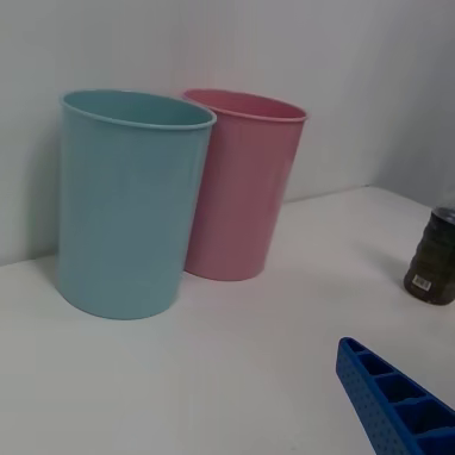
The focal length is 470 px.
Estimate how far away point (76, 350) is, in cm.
44.4
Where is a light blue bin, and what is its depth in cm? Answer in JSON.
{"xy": [128, 210], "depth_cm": 44.8}
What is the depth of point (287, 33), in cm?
70.7
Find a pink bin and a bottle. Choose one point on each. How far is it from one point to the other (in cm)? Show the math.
Pink bin: pixel (241, 192), depth ~ 55.8 cm
Bottle: pixel (434, 257), depth ~ 60.4 cm
Gap in the image plane ~ 27.1 cm
Depth gap = 60.4 - 55.8 = 4.6 cm
Total distance = sqrt(gap in the image plane**2 + depth gap**2) = sqrt(27.1**2 + 4.6**2) = 27.5 cm
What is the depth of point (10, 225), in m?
0.56
